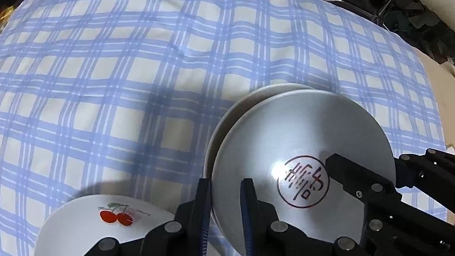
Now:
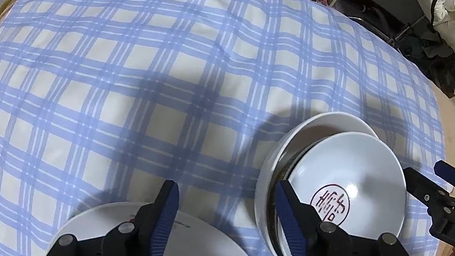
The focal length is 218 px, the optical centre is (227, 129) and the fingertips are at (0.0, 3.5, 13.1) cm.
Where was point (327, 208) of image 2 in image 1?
[300, 183]
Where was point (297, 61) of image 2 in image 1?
[252, 46]
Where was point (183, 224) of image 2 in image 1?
[145, 213]
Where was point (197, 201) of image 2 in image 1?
[162, 192]
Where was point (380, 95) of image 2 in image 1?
[353, 67]
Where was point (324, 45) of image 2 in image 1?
[283, 26]
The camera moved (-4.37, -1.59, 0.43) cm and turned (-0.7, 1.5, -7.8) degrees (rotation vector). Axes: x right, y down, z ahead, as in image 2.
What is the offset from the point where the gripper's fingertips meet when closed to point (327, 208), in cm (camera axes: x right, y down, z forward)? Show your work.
Same point in image 1: (300, 183)
Lens distortion: too large to triangulate
Depth by eye ≈ 16.6 cm
Right of the camera ≈ 8.7 cm
Down from the camera ≈ 6.9 cm
From the fingertips = (right, down, depth) - fingertips = (8.7, 6.9, 16.6) - (0.0, 3.5, 13.1) = (8.7, 3.4, 3.5) cm
Would closing now pinch that exact spot? no
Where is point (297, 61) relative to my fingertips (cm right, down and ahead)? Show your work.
Same point in image 1: (252, 46)
Lens distortion: too large to triangulate
Depth by eye ≈ 23.3 cm
Right of the camera ≈ 8.0 cm
Down from the camera ≈ -7.8 cm
From the fingertips = (right, down, depth) - fingertips = (8.0, -7.8, 23.3) - (0.0, 3.5, 13.1) = (8.0, -11.3, 10.2) cm
Would closing now pinch that exact spot? no
